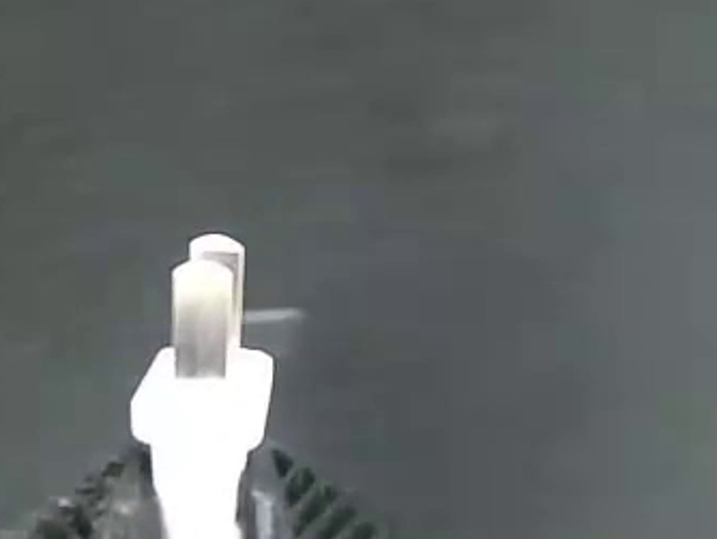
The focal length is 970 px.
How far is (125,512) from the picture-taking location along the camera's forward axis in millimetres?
110

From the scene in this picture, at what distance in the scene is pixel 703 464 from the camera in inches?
12.25

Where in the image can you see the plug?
(207,391)

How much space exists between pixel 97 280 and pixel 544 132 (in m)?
0.121

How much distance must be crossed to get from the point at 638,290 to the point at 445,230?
68mm

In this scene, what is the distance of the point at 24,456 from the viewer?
8.32 inches

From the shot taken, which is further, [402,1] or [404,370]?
[404,370]

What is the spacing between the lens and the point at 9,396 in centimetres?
20.7

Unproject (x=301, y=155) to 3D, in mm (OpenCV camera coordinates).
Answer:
(-13, -26, 229)

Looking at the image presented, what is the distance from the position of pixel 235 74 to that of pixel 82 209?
0.045 m

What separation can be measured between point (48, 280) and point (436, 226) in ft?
0.321

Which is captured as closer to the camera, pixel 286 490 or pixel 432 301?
pixel 286 490

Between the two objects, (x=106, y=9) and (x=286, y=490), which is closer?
(x=286, y=490)

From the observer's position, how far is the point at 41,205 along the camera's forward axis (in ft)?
0.666

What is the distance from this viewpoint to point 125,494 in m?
0.112

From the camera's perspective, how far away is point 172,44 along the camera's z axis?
0.689 feet

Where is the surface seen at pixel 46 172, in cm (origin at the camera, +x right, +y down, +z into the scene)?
(-6.6, -2.0, 20.2)

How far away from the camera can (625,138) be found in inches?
10.70
